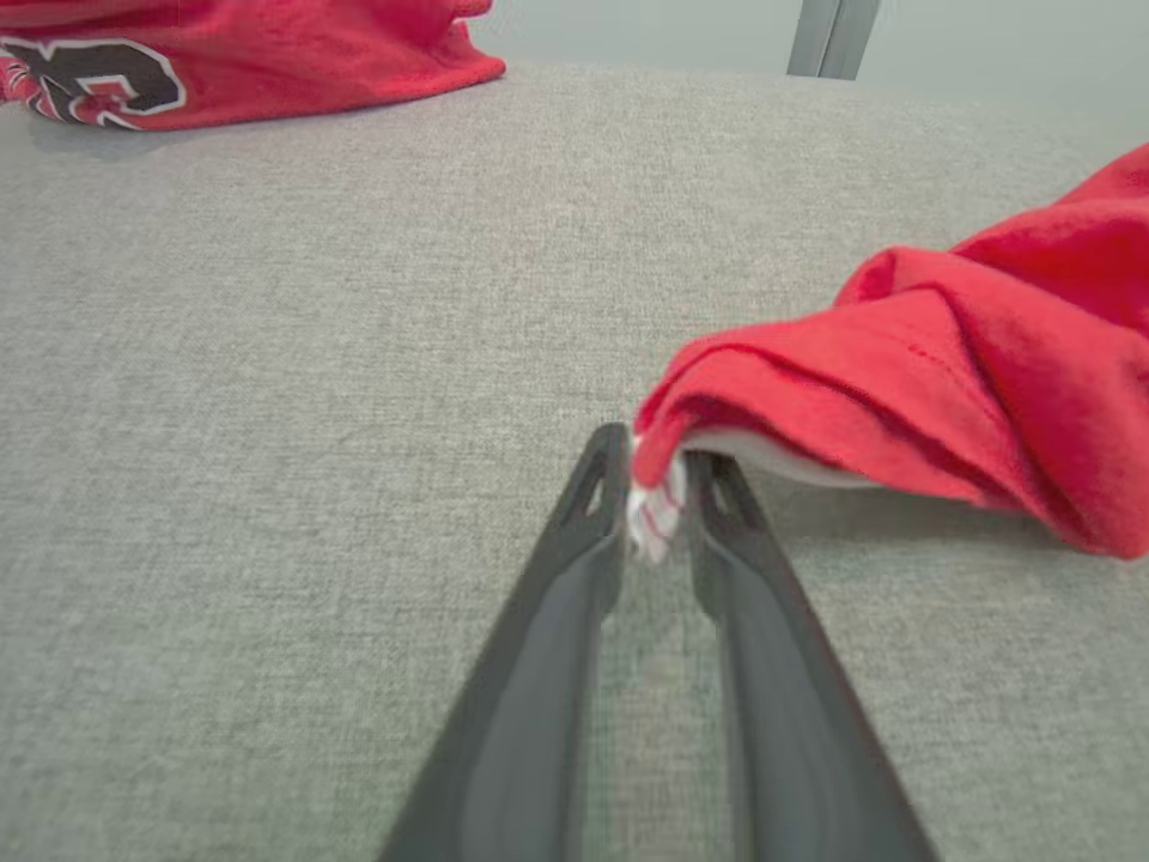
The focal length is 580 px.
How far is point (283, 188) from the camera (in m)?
0.199
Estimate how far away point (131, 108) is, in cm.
22.1
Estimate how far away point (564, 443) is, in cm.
13.7
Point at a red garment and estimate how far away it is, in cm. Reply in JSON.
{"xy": [1035, 369], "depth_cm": 10.2}
